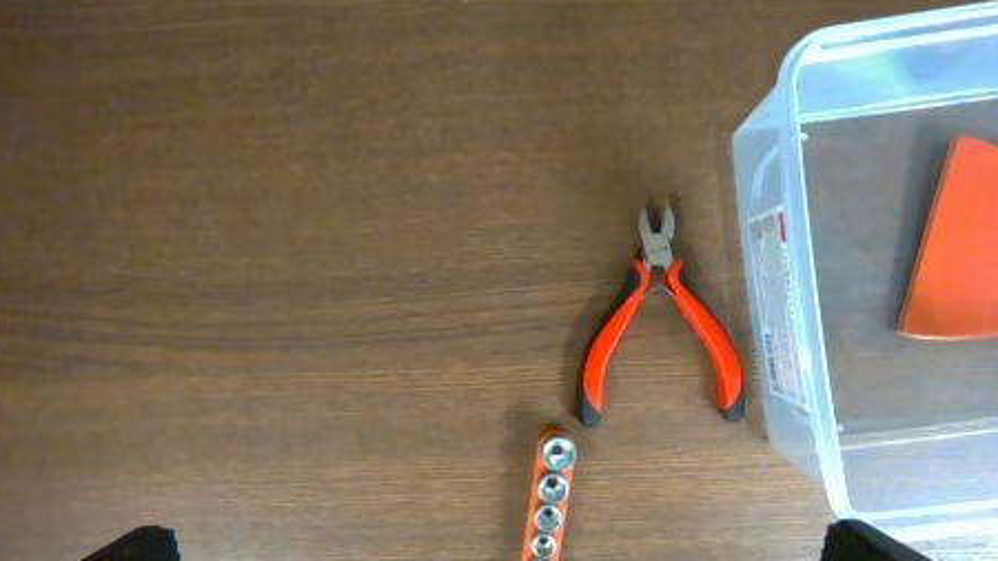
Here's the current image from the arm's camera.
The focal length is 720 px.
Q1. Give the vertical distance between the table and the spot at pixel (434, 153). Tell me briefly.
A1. The spot at pixel (434, 153) is 0 mm above the table.

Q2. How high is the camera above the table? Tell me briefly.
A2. The camera is 357 mm above the table.

